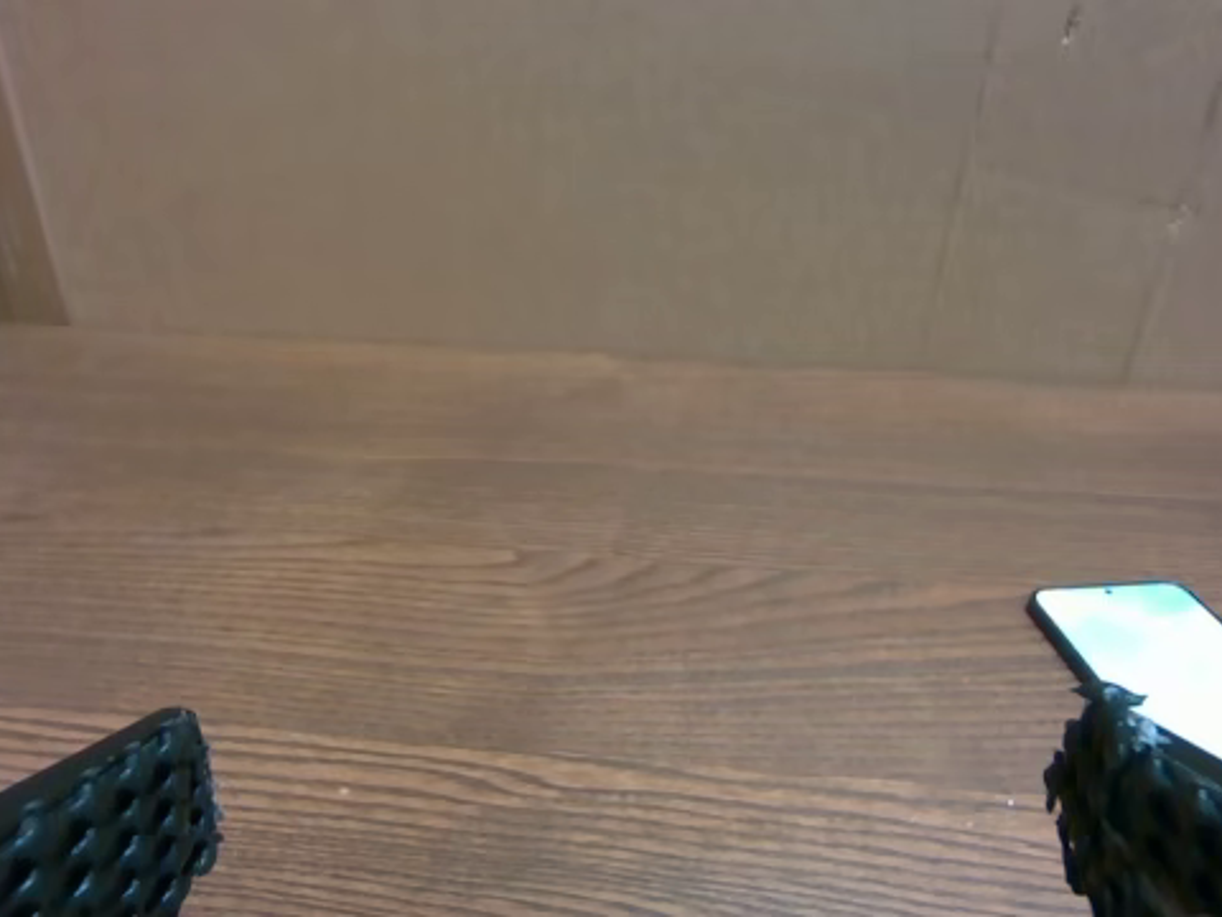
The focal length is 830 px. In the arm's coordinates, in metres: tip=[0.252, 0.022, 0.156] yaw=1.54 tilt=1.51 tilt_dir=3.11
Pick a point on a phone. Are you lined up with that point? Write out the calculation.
Phone: pixel (1136, 638)
Spot straight below the gripper: below the image
Error right in the image: about 0.226 m
Error up in the image: about 0.196 m
Image right, in the arm's axes = (cos(yaw), sin(yaw)) = (cos(1.54), sin(1.54)) = (0.031, 1.000)
Image up, in the arm's axes = (-sin(yaw), cos(yaw)) = (-1.000, 0.031)
Move = error right * image right + error up * image up = 0.226 * (0.031, 1.000) + 0.196 * (-1.000, 0.031) = (-0.189, 0.232) m
Target = tip + move = (0.252, 0.022) + (-0.189, 0.232) = (0.063, 0.254) m
Distance to move = sqrt((-0.189)^2 + 0.232^2) = 0.299 m
Lined up (within 0.02 m)? 0.299 >= 0.02, so no
